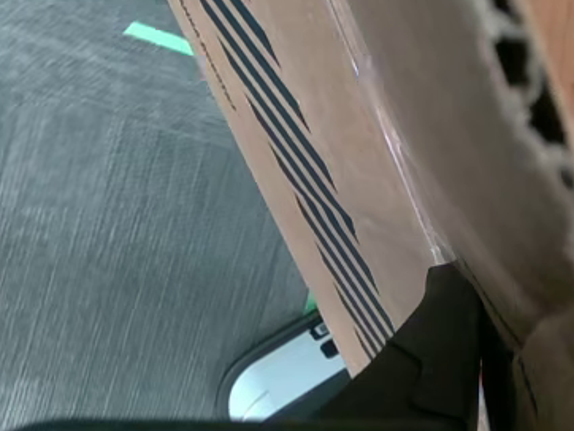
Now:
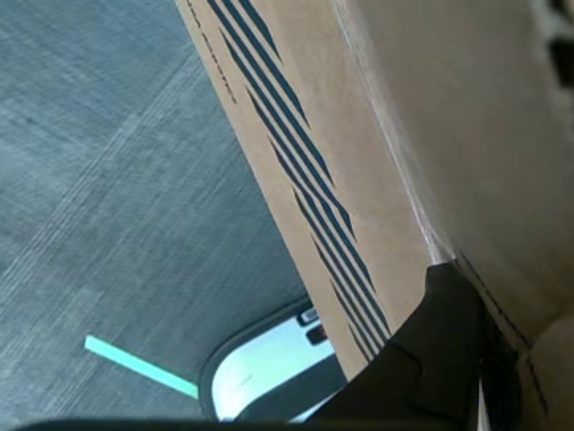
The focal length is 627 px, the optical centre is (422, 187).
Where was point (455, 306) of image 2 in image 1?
on the gripper
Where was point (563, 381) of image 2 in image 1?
on the gripper
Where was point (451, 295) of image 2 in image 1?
on the gripper
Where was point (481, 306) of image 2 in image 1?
on the gripper
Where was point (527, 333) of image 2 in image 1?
on the gripper
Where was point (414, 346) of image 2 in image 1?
on the gripper
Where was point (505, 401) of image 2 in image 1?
on the gripper
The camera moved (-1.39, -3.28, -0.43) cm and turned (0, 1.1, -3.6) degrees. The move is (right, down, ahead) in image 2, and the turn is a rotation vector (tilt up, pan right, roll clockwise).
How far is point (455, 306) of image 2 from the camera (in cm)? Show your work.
Match in image 1: it moves with the camera, so can't triangulate
Estimated depth ≈ 8.4 cm
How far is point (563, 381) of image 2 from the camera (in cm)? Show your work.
Match in image 1: it moves with the camera, so can't triangulate
Estimated depth ≈ 6.5 cm
